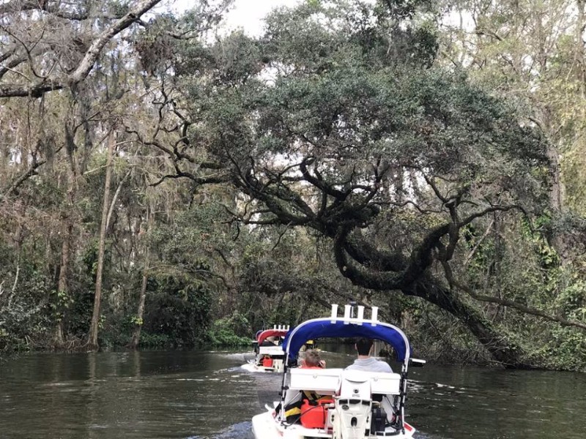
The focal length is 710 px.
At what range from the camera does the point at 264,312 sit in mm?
45062

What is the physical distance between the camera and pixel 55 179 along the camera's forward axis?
103 feet

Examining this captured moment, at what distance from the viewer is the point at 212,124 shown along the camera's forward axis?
770 inches

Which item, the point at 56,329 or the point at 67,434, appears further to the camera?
the point at 56,329

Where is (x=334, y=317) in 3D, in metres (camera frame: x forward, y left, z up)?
(9.96, -0.58, -1.39)

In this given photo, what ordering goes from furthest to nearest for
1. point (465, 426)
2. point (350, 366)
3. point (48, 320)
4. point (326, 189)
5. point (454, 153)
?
point (48, 320), point (326, 189), point (454, 153), point (465, 426), point (350, 366)

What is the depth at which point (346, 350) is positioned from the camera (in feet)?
147

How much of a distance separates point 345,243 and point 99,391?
1011 cm

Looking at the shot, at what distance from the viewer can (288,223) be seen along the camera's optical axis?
24.2m

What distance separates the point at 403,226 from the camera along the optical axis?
24469 mm

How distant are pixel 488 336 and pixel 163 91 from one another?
571 inches

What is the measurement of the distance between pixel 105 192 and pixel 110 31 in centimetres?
1888

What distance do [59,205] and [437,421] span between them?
1992 centimetres

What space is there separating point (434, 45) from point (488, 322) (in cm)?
1009

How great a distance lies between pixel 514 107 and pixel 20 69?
1531 centimetres

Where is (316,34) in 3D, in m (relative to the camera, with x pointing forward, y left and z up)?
(20.91, -0.70, 5.49)

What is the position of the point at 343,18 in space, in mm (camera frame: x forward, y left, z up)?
(21828, -1571, 6205)

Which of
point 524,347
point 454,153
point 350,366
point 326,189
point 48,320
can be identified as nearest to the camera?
point 350,366

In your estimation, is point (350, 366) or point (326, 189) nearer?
point (350, 366)

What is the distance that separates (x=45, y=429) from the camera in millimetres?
11875

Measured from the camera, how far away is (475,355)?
27.6m

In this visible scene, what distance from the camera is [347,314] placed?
1021cm

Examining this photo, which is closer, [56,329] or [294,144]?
[294,144]
